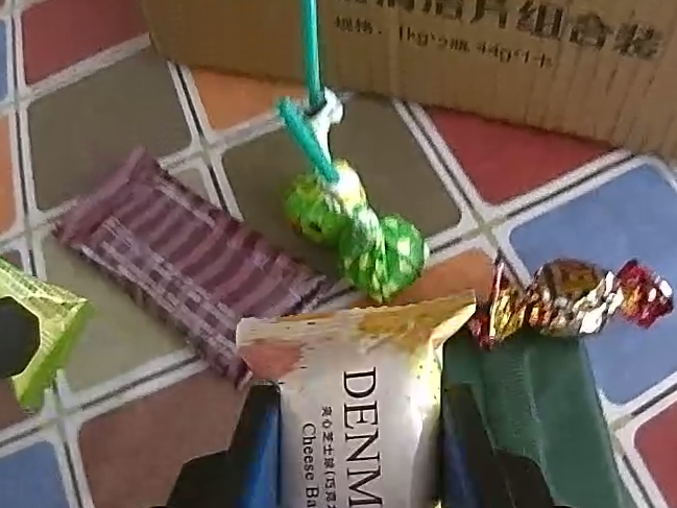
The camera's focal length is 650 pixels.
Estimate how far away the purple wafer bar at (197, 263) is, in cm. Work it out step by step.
Real span ≈ 4.1 cm
Endpoints: (155, 315), (235, 218)
Span in the image = √((235 - 155)² + (315 - 218)²) = 126 px
Depth = focal length · real span / span in the image = 650 · 4.1 / 126 = 21.2 cm
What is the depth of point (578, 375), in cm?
16.6
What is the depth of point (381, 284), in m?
0.180
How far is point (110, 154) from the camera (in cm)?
23.4
